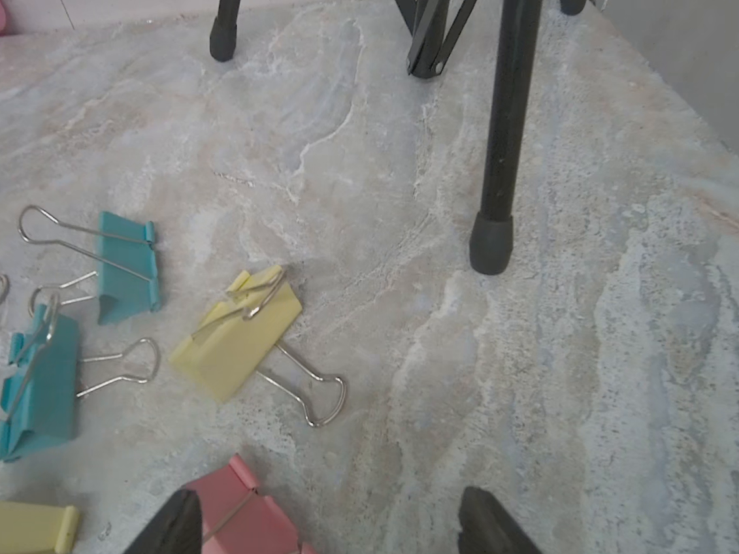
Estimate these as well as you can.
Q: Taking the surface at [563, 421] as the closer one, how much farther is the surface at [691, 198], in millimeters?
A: 66 mm
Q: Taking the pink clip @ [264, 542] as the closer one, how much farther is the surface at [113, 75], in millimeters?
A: 159 mm
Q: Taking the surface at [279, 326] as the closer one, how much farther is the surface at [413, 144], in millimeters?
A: 78 mm
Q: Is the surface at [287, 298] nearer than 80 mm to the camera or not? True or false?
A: false
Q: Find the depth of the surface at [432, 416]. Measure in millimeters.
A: 175 mm
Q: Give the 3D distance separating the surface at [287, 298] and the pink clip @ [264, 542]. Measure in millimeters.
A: 83 mm
